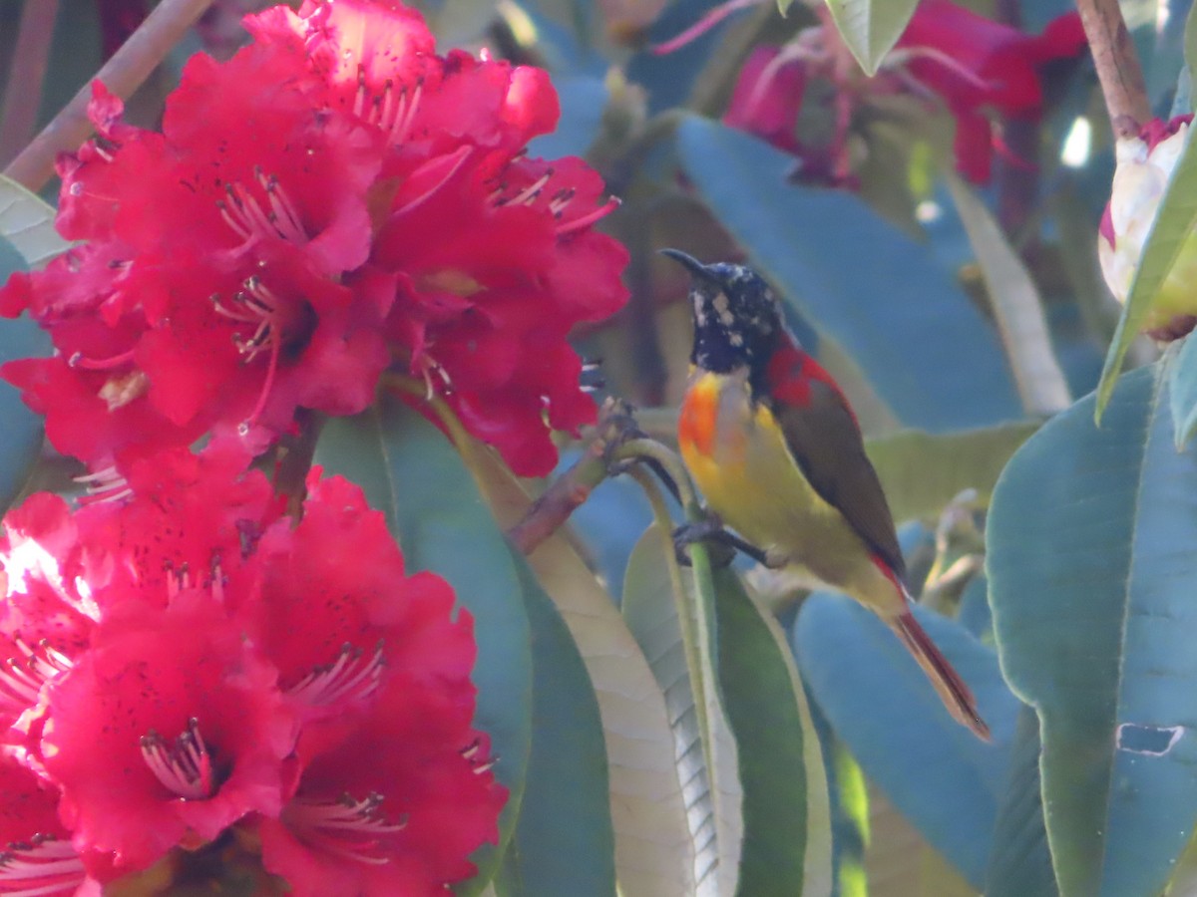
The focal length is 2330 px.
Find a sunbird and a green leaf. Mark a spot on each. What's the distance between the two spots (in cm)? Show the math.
Sunbird: pixel (791, 460), depth: about 46.8 cm
Green leaf: pixel (856, 281), depth: about 46.7 cm
Offset across the image: about 3.8 cm
Depth offset = 46.8 - 46.7 = 0.1 cm
Total distance = sqrt(offset across the image^2 + depth offset^2) = sqrt(3.8^2 + 0.1^2) = 3.8 cm
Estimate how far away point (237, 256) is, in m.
0.286
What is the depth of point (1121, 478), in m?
0.321
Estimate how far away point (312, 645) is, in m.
0.274
